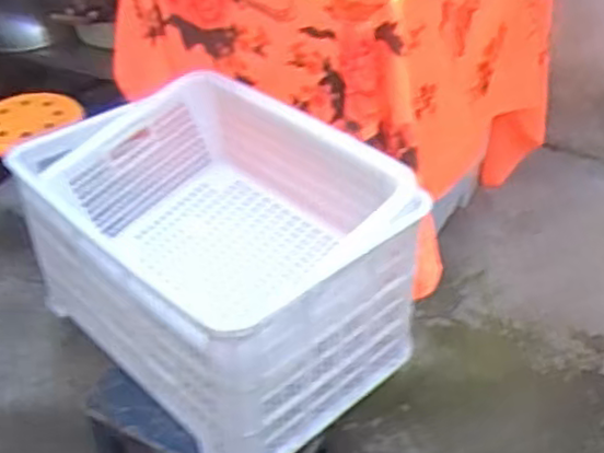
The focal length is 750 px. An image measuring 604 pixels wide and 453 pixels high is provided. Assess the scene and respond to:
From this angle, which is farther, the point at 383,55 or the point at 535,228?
the point at 535,228

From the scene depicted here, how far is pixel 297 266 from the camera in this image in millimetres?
1291

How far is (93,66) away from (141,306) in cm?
131.8

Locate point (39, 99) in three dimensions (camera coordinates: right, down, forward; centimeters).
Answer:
(-68.1, -33.2, 197.2)

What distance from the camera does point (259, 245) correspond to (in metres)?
1.347

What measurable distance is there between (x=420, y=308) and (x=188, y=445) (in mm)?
898

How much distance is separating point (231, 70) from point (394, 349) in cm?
58.8

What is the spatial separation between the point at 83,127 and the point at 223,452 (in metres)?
0.588

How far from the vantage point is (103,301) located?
4.001 ft

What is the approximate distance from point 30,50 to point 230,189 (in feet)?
3.701

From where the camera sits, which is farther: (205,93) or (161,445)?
(205,93)

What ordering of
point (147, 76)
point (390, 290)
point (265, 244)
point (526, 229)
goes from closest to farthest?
point (390, 290), point (265, 244), point (147, 76), point (526, 229)

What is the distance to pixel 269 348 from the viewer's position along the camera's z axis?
3.230 ft

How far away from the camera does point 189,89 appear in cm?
147.0

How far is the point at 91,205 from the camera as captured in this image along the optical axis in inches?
53.88

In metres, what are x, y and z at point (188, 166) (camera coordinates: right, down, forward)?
(-0.219, -0.116, 1.463)

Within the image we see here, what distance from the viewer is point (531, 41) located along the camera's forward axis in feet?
6.051

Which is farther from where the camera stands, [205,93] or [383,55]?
[205,93]

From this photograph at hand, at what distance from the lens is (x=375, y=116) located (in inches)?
49.14

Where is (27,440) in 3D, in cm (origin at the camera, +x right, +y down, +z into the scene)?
(-60.7, 47.4, 170.4)

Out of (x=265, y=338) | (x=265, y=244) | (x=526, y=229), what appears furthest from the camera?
(x=526, y=229)

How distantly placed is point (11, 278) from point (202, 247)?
36.20 inches

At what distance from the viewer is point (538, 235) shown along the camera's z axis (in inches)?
84.13
